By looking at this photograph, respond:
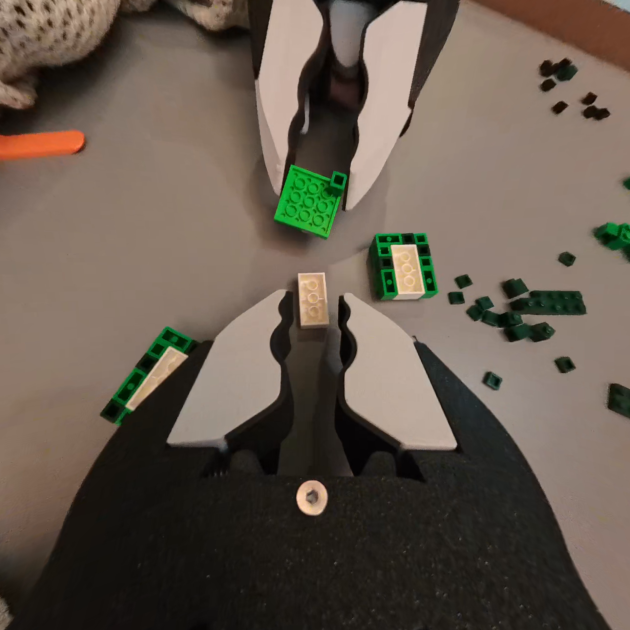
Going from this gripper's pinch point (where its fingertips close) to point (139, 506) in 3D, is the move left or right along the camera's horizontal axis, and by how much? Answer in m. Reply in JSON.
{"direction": "left", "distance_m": 0.034}

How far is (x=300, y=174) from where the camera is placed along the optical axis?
0.494 ft

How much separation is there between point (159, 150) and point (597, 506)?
1.134 feet

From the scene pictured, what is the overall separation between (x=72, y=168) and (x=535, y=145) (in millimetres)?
350

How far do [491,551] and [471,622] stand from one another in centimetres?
1.0

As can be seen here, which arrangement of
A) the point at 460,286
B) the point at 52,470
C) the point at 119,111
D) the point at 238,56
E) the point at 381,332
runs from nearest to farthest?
the point at 381,332
the point at 52,470
the point at 460,286
the point at 119,111
the point at 238,56

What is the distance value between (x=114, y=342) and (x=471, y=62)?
36.9cm

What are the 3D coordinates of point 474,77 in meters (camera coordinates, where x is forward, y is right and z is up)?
(0.237, 0.143, 0.212)

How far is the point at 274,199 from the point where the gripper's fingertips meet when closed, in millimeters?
87

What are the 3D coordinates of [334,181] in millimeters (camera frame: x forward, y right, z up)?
(148, 11, 74)

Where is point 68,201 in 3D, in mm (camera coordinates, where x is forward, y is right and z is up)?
(174, -162, 74)

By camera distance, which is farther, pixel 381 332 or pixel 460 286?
pixel 460 286

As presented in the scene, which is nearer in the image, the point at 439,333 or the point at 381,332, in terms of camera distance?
the point at 381,332

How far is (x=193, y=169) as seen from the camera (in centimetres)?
18.8

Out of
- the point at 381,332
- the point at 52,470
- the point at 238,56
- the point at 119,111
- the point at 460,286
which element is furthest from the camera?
the point at 238,56

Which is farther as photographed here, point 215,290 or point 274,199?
point 274,199

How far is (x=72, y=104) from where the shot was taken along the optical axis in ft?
0.649

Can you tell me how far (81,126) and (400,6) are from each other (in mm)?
221

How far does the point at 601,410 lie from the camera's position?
0.156m

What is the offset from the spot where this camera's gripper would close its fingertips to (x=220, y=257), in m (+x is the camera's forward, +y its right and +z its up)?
(0.026, -0.061, 0.028)

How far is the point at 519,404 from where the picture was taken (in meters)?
0.154

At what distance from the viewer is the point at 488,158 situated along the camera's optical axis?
20.9 centimetres

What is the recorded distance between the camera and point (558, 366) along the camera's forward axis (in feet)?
0.529

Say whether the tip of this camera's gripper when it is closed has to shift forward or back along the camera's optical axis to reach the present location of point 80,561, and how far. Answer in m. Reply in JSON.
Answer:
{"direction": "back", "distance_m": 0.099}

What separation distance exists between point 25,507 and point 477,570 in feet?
0.618

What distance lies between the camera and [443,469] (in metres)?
0.058

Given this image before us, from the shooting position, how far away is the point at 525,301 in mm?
163
